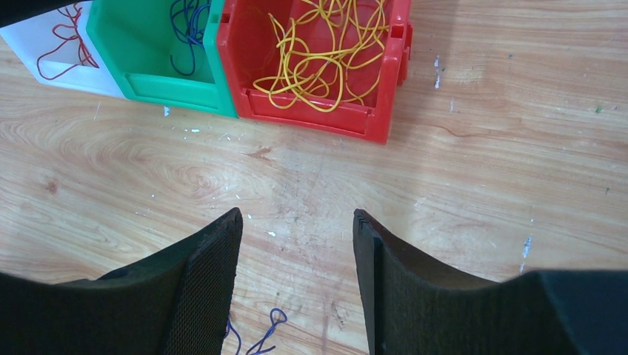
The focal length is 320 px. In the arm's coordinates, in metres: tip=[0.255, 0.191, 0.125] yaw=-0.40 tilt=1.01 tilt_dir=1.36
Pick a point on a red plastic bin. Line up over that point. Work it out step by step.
Red plastic bin: at (247, 40)
Where the gripper would land: (345, 214)
Offset right in the image ~ -0.057 m
Offset up in the image ~ 0.125 m
Image right, in the arm's axes = (cos(yaw), sin(yaw)) = (cos(-0.40), sin(-0.40)) = (0.921, -0.389)
Image up, in the arm's axes = (-sin(yaw), cos(yaw)) = (0.389, 0.921)
Move = offset right * image right + offset up * image up = -0.057 * (0.921, -0.389) + 0.125 * (0.389, 0.921) = (-0.004, 0.137) m
Goal = tip + move = (0.255, 0.191) + (-0.004, 0.137) = (0.251, 0.328) m
Distance to move = sqrt((-0.004)**2 + 0.137**2) = 0.137 m
Lined up before the move (within 0.02 m)? 0.137 >= 0.02, so no
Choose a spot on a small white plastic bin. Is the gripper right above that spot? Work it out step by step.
Small white plastic bin: at (29, 37)
Where the gripper would land: (345, 214)
Offset right in the image ~ -0.295 m
Offset up in the image ~ 0.169 m
Image right, in the arm's axes = (cos(yaw), sin(yaw)) = (cos(-0.40), sin(-0.40)) = (0.921, -0.389)
Image up, in the arm's axes = (-sin(yaw), cos(yaw)) = (0.389, 0.921)
Move = offset right * image right + offset up * image up = -0.295 * (0.921, -0.389) + 0.169 * (0.389, 0.921) = (-0.206, 0.270) m
Goal = tip + move = (0.255, 0.191) + (-0.206, 0.270) = (0.049, 0.461) m
Distance to move = sqrt((-0.206)**2 + 0.270**2) = 0.340 m
Lined up (within 0.02 m)? 0.340 >= 0.02, so no
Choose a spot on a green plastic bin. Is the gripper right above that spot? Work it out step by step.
Green plastic bin: at (129, 25)
Where the gripper would land: (345, 214)
Offset right in the image ~ -0.174 m
Offset up in the image ~ 0.161 m
Image right, in the arm's axes = (cos(yaw), sin(yaw)) = (cos(-0.40), sin(-0.40)) = (0.921, -0.389)
Image up, in the arm's axes = (-sin(yaw), cos(yaw)) = (0.389, 0.921)
Move = offset right * image right + offset up * image up = -0.174 * (0.921, -0.389) + 0.161 * (0.389, 0.921) = (-0.098, 0.216) m
Goal = tip + move = (0.255, 0.191) + (-0.098, 0.216) = (0.157, 0.407) m
Distance to move = sqrt((-0.098)**2 + 0.216**2) = 0.237 m
Lined up (within 0.02 m)? 0.237 >= 0.02, so no
